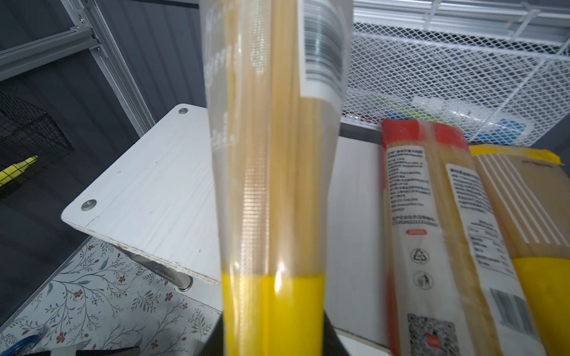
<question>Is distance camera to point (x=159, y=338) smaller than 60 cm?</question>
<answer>Yes</answer>
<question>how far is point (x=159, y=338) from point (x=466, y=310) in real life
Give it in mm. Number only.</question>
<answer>512</answer>
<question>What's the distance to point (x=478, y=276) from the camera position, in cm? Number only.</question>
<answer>13</answer>
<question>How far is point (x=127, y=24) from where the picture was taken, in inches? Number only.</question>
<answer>18</answer>
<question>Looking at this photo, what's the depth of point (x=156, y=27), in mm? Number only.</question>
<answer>435</answer>
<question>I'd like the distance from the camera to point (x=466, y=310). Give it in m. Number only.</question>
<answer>0.12</answer>
